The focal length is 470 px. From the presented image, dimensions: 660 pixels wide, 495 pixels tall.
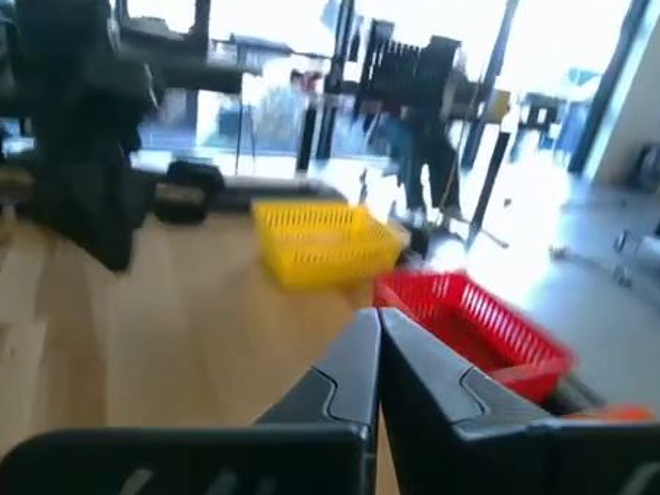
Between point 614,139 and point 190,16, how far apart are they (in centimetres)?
492.9

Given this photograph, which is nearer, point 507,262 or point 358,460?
point 358,460

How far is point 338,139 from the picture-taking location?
3.621m

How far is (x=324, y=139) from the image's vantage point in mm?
3616

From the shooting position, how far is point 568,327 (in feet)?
7.343

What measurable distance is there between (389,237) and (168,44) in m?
0.770

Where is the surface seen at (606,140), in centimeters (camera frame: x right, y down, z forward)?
(290.5, -111.9, 488.8)

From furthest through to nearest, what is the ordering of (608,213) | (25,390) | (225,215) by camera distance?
(608,213) > (225,215) > (25,390)

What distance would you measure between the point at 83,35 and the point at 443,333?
38.8 cm

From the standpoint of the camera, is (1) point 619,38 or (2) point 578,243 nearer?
(2) point 578,243

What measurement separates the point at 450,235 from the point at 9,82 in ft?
8.712

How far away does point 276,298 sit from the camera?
18.75 inches

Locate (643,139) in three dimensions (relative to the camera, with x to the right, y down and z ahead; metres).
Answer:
(3.354, -1.157, 4.970)

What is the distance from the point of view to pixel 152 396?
1.092 feet

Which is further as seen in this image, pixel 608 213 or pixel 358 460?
pixel 608 213

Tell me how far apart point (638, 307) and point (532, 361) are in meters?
2.659

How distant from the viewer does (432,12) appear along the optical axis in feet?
11.970

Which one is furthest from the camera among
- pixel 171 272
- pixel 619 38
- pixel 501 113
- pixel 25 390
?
pixel 619 38

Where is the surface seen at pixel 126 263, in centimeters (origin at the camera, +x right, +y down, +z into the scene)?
(-13.8, 1.1, 32.1)

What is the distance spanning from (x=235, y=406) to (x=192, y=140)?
11.016ft

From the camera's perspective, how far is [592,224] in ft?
12.595

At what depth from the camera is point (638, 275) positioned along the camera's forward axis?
2981 millimetres

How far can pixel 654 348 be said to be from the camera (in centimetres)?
219.5
